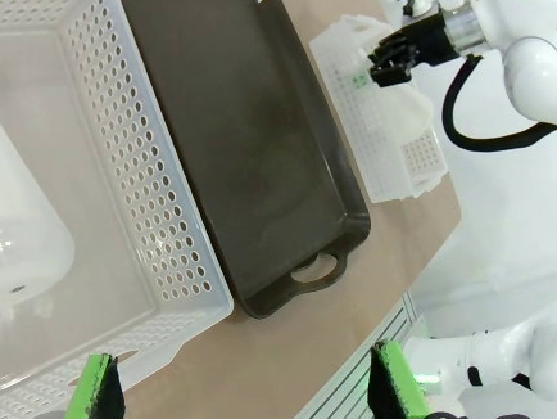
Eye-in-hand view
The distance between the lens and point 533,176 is 144.9 cm.
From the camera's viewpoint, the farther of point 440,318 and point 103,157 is point 440,318.
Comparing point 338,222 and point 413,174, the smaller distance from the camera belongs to point 338,222.
